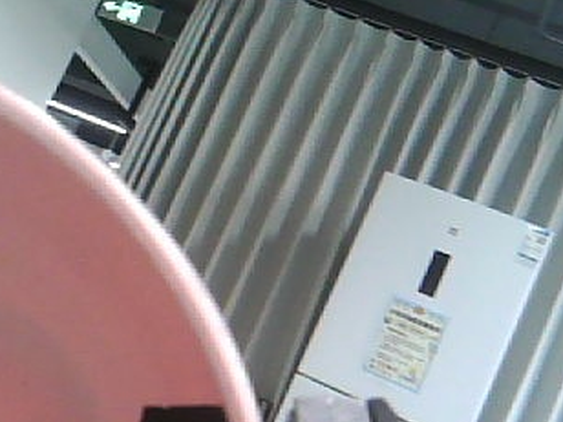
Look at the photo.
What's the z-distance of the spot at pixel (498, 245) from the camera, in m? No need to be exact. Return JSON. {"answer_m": 2.85}
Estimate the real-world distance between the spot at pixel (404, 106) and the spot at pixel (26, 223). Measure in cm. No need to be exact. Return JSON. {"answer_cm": 371}
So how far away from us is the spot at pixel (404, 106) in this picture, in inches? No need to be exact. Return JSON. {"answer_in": 149}
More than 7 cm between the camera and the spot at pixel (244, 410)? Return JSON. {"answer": true}
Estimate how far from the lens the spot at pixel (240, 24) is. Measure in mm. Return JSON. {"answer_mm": 4011}
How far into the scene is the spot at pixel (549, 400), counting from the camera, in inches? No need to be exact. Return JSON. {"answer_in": 133}
